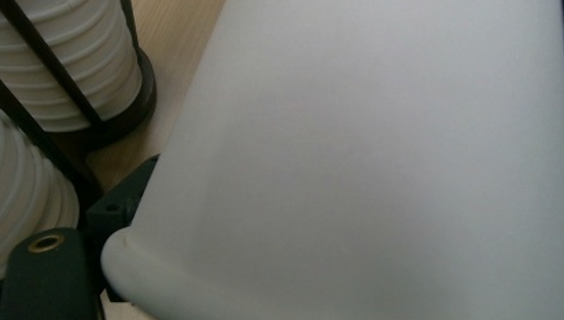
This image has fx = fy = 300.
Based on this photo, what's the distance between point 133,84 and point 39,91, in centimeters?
5.8 cm

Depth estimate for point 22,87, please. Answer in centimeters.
15.3 cm

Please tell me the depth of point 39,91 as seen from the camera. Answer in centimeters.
15.7 cm

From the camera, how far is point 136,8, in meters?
0.266 m

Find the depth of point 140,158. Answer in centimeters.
20.9 cm

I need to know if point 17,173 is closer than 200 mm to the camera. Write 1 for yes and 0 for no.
1

